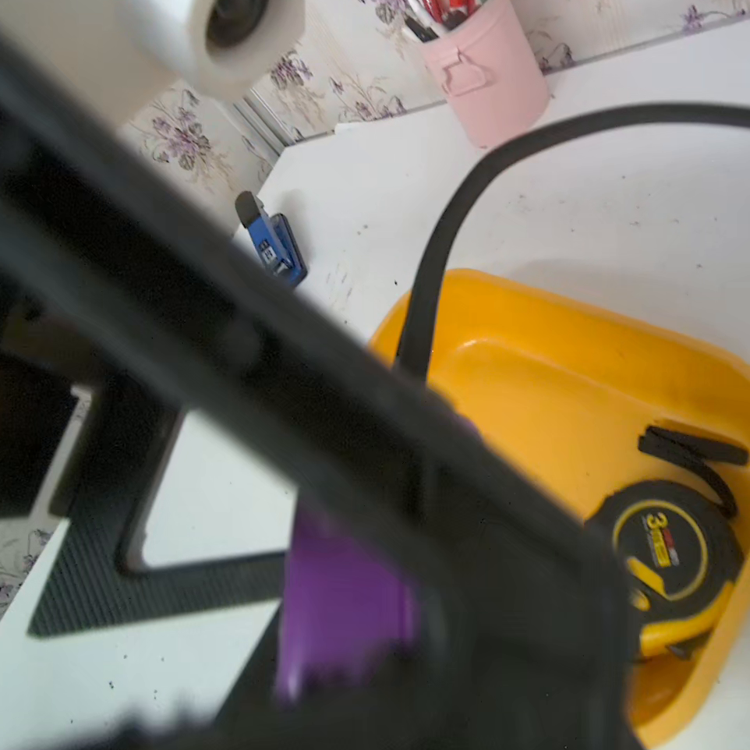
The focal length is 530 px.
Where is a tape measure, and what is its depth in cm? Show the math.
Position in the image: (664, 525)
Endpoints: (660, 653), (669, 431)
Apparent span = √((669 - 660)² + (653 - 431)²) = 222 px
Actual span ≈ 9.9 cm
Distance from the camera = focal length × actual span / apparent span = 530 × 9.9 / 222 = 23.6 cm
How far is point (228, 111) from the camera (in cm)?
81.5
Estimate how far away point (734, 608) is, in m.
0.185
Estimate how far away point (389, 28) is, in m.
0.622
